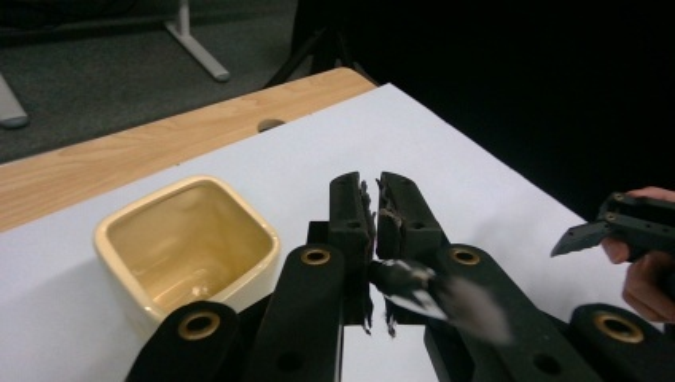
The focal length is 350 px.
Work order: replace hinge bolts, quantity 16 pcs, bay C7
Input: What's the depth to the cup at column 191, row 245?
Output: 268 millimetres
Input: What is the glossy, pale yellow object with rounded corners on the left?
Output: It is an open, squarish container, like a cup or small pot.
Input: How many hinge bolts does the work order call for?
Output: 16 pcs
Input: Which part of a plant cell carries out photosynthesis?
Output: The chloroplast
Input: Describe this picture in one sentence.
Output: A black gripper reaches over a white-covered wooden table with a pale yellow container on the left, while a hand holds another black tool at the right.
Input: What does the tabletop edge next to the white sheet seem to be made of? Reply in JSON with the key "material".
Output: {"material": "wood"}
